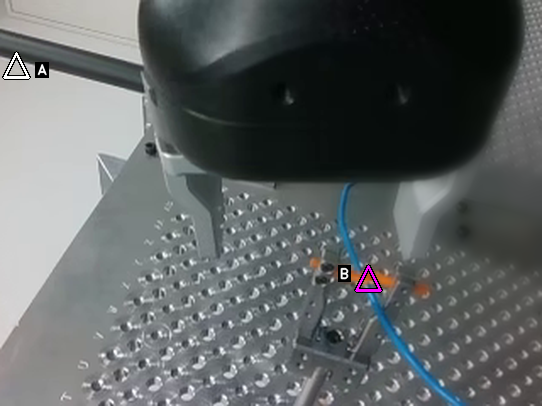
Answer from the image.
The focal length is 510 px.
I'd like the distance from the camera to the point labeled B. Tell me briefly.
The point labeled B is at a depth of 16.8cm.
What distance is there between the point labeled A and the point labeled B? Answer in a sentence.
The point labeled B lies at a distance from the point labeled A of about 179.6cm.
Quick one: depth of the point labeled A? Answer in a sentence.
Measured from the camera, the point labeled A is 167.9cm away.
